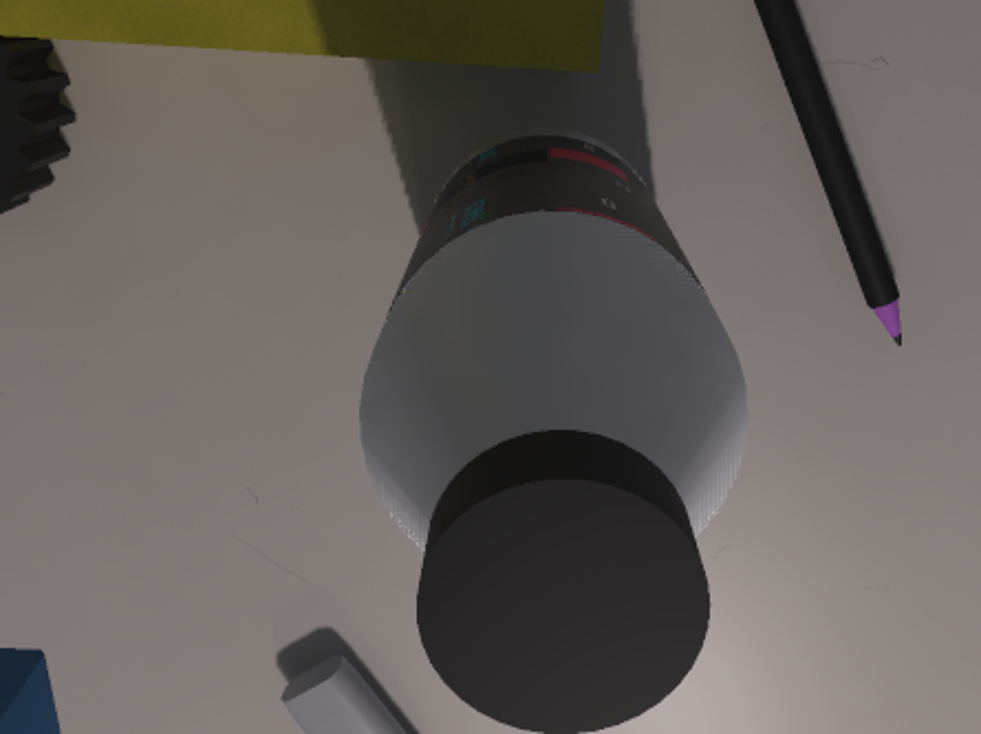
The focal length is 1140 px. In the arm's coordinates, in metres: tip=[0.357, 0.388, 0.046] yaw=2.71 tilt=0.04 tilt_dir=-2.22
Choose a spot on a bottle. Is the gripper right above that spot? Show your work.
Bottle: at (554, 516)
Spot straight below the gripper: (532, 586)
Error right in the picture ≈ 0.002 m
Error up in the picture ≈ 0.008 m
Picture right, in the arm's axes = (cos(yaw), sin(yaw)) = (cos(2.71), sin(2.71)) = (-0.908, 0.418)
Picture up, in the arm's axes = (-sin(yaw), cos(yaw)) = (-0.418, -0.908)
Move = error right · picture right + error up · picture up = 0.002 · (-0.908, 0.418) + 0.008 · (-0.418, -0.908) = (-0.005, -0.006) m
New position = tip + move = (0.357, 0.388) + (-0.005, -0.006) = (0.352, 0.382) m
Length of the move = √((-0.005)² + (-0.006)²) = 0.008 m
Lined up (within 0.02 m)? 0.008 < 0.02, so yes
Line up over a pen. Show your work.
Pen: at (816, 117)
Spot straight below the gripper: (532, 586)
Error right in the picture ≈ 0.063 m
Error up in the picture ≈ 0.029 m
Picture right, in the arm's axes = (cos(yaw), sin(yaw)) = (cos(2.71), sin(2.71)) = (-0.908, 0.418)
Picture up, in the arm's axes = (-sin(yaw), cos(yaw)) = (-0.418, -0.908)
Move = error right · picture right + error up · picture up = 0.063 · (-0.908, 0.418) + 0.029 · (-0.418, -0.908) = (-0.069, 0.000) m
New position = tip + move = (0.357, 0.388) + (-0.069, 0.000) = (0.288, 0.388) m
Length of the move = √((-0.069)² + 0.000²) = 0.069 m
Lined up to begin with (within 0.02 m)? 0.069 ≥ 0.02, so no
